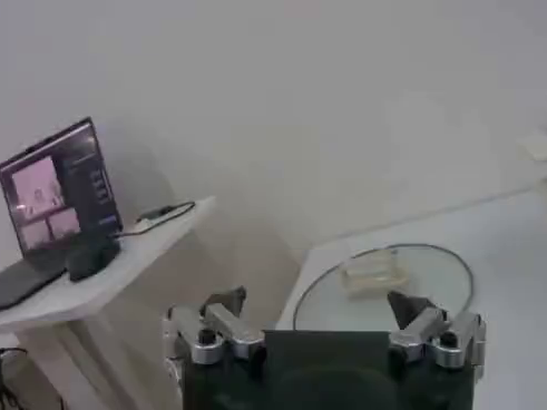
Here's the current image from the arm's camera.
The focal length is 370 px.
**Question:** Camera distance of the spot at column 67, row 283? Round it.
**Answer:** Estimated at 0.59 meters.

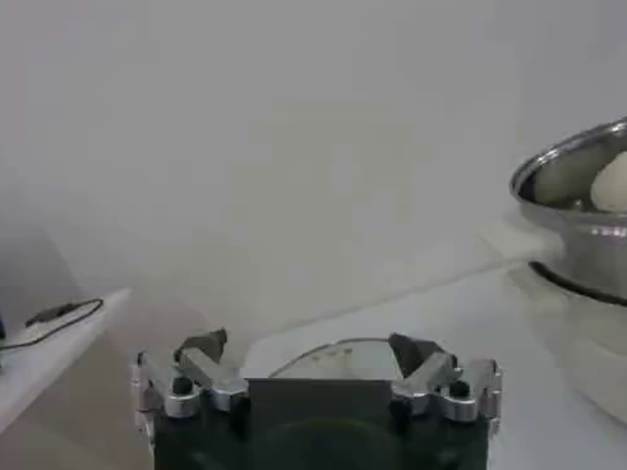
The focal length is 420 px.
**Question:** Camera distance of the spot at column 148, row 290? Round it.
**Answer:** Estimated at 0.82 meters.

